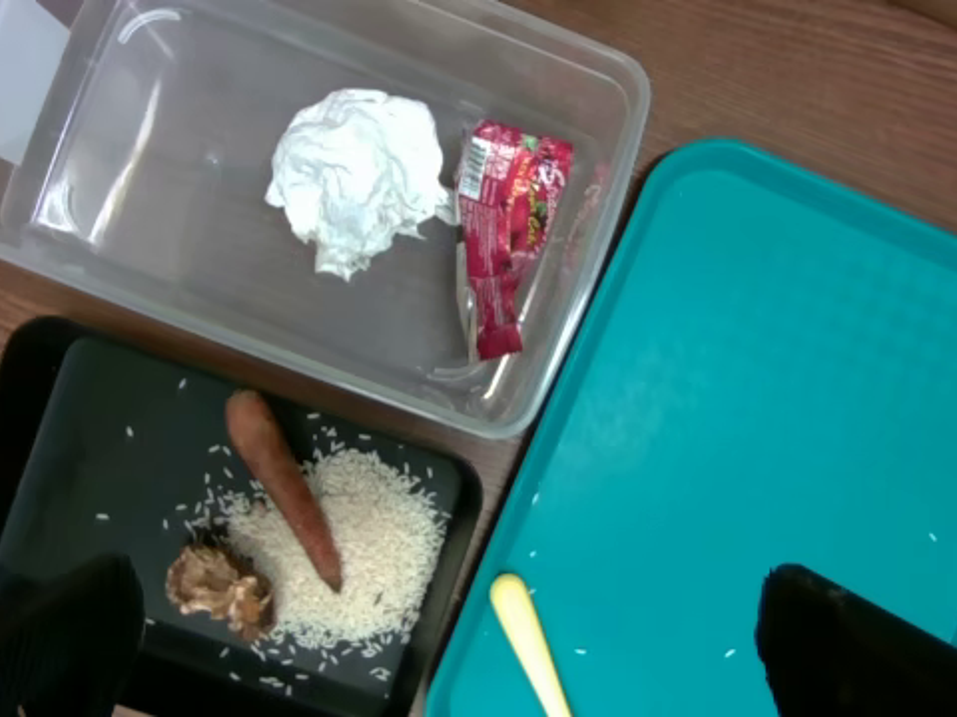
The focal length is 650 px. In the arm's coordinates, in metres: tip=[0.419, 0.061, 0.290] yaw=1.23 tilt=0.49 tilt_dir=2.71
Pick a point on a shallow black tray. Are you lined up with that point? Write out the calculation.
Shallow black tray: at (58, 469)
Spot straight below the gripper: (428, 431)
Offset right in the image ≈ -0.219 m
Offset up in the image ≈ -0.023 m
Image right, in the arm's axes = (cos(yaw), sin(yaw)) = (cos(1.23), sin(1.23)) = (0.334, 0.942)
Image up, in the arm's axes = (-sin(yaw), cos(yaw)) = (-0.942, 0.334)
Move = offset right × image right + offset up × image up = -0.219 × (0.334, 0.942) + (-0.023) × (-0.942, 0.334) = (-0.051, -0.214) m
Goal = tip + move = (0.419, 0.061) + (-0.051, -0.214) = (0.368, -0.153) m
Distance to move = √((-0.051)² + (-0.214)²) = 0.220 m
Lined up (within 0.02 m)? 0.220 ≥ 0.02, so no
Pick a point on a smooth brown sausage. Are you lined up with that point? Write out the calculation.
Smooth brown sausage: at (258, 439)
Spot straight below the gripper: (428, 431)
Offset right in the image ≈ -0.095 m
Offset up in the image ≈ -0.003 m
Image right, in the arm's axes = (cos(yaw), sin(yaw)) = (cos(1.23), sin(1.23)) = (0.334, 0.942)
Image up, in the arm's axes = (-sin(yaw), cos(yaw)) = (-0.942, 0.334)
Move = offset right × image right + offset up × image up = -0.095 × (0.334, 0.942) + (-0.003) × (-0.942, 0.334) = (-0.029, -0.090) m
Goal = tip + move = (0.419, 0.061) + (-0.029, -0.090) = (0.390, -0.029) m
Distance to move = √((-0.029)² + (-0.090)²) = 0.095 m
Lined up (within 0.02 m)? 0.095 ≥ 0.02, so no
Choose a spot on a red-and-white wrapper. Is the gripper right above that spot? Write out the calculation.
Red-and-white wrapper: at (515, 166)
Spot straight below the gripper: (428, 431)
Offset right in the image ≈ 0.047 m
Offset up in the image ≈ 0.151 m
Image right, in the arm's axes = (cos(yaw), sin(yaw)) = (cos(1.23), sin(1.23)) = (0.334, 0.942)
Image up, in the arm's axes = (-sin(yaw), cos(yaw)) = (-0.942, 0.334)
Move = offset right × image right + offset up × image up = 0.047 × (0.334, 0.942) + 0.151 × (-0.942, 0.334) = (-0.127, 0.095) m
Goal = tip + move = (0.419, 0.061) + (-0.127, 0.095) = (0.292, 0.156) m
Distance to move = √((-0.127)² + 0.095²) = 0.159 m
Lined up (within 0.02 m)? 0.159 ≥ 0.02, so no
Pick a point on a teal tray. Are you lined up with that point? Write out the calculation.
Teal tray: at (816, 411)
Spot straight below the gripper: (428, 431)
Offset right in the image ≈ 0.238 m
Offset up in the image ≈ 0.013 m
Image right, in the arm's axes = (cos(yaw), sin(yaw)) = (cos(1.23), sin(1.23)) = (0.334, 0.942)
Image up, in the arm's axes = (-sin(yaw), cos(yaw)) = (-0.942, 0.334)
Move = offset right × image right + offset up × image up = 0.238 × (0.334, 0.942) + 0.013 × (-0.942, 0.334) = (0.067, 0.229) m
Goal = tip + move = (0.419, 0.061) + (0.067, 0.229) = (0.486, 0.290) m
Distance to move = √(0.067² + 0.229²) = 0.239 m
Lined up (within 0.02 m)? 0.239 ≥ 0.02, so no
